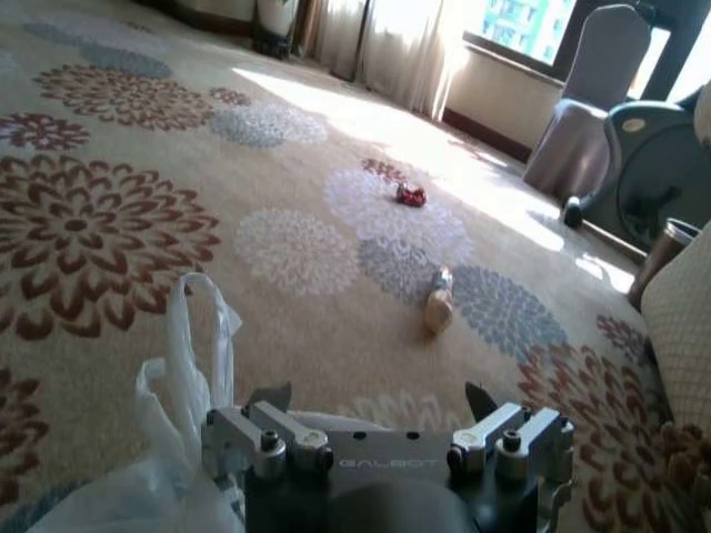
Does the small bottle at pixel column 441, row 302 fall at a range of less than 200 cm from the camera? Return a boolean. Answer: True
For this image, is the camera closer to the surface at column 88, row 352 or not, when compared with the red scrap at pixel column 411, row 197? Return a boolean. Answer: True
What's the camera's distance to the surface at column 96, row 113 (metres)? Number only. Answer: 1.145
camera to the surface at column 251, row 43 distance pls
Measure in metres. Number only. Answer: 2.893
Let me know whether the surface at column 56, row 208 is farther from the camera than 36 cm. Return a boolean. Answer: True
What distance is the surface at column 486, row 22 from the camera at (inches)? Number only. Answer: 114.0
